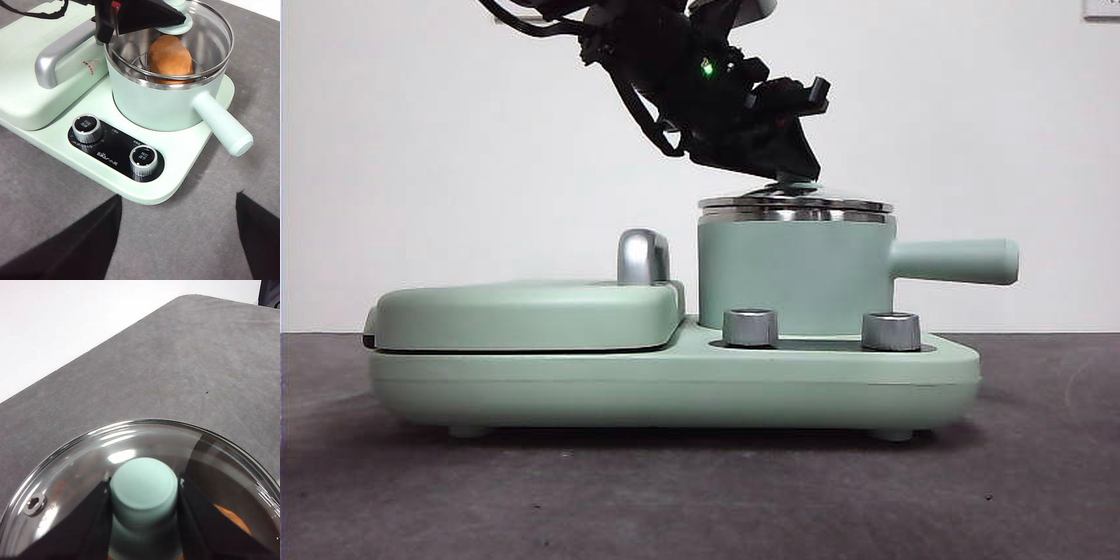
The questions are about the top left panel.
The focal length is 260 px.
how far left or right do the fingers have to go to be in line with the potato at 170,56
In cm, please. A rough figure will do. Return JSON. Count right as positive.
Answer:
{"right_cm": -1}
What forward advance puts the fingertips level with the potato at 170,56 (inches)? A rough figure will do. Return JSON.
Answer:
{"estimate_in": 9}
